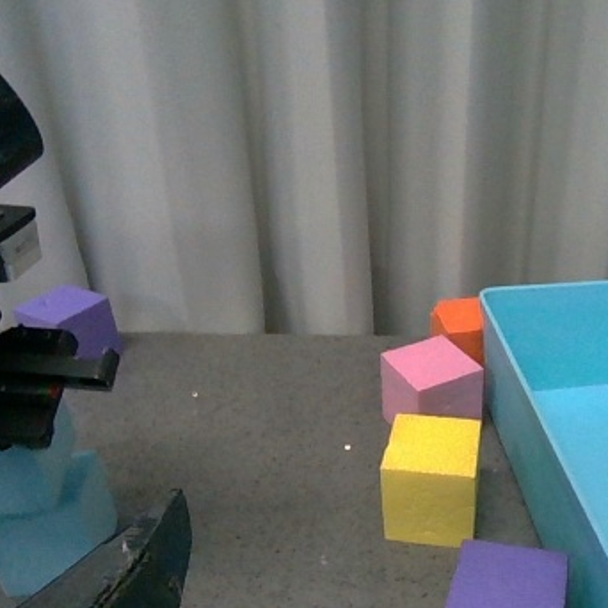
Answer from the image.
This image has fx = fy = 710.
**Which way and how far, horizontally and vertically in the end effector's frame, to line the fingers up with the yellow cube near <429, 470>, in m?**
The gripper should go 0.004m right and 0.207m down.

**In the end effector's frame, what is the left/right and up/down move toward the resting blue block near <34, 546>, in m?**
You'd move 0.227m left and 0.236m down.

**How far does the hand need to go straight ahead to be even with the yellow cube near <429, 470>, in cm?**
It's 25.8cm.

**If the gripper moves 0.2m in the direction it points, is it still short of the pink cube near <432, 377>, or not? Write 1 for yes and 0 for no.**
1

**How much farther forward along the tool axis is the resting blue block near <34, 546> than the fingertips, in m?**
About 0.222m.

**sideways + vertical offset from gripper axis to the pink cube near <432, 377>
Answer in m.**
Move 0.009m right and 0.211m down.

